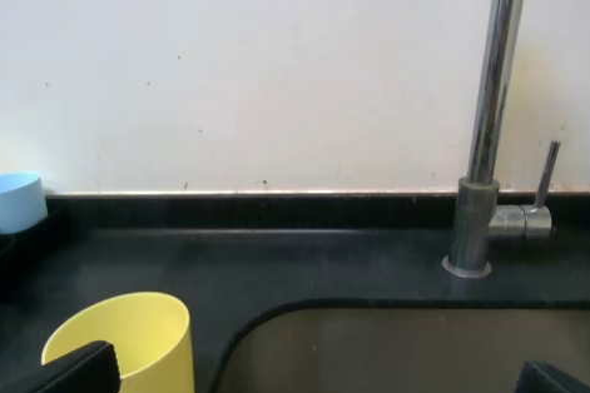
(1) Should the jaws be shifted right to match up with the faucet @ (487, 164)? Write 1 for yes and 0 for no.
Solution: 1
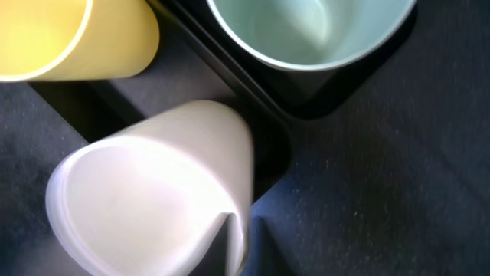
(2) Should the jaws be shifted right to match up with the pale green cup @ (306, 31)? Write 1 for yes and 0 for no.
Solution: 1
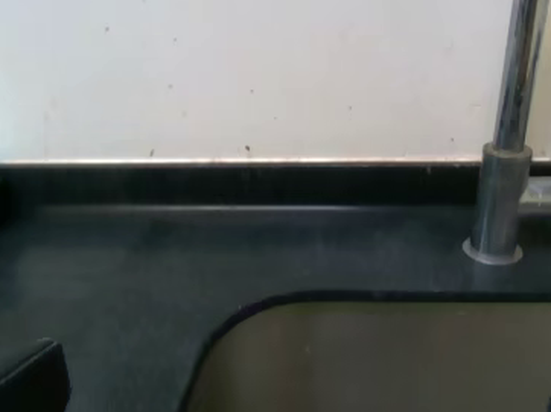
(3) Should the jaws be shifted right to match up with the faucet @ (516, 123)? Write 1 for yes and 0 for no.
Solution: 1
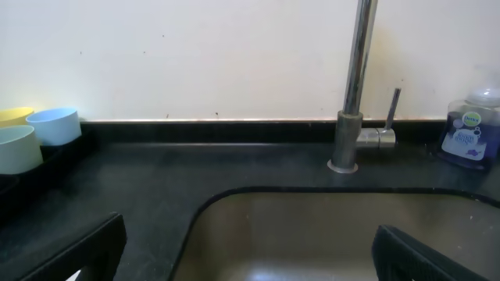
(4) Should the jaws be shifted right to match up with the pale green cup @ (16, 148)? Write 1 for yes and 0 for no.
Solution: 0
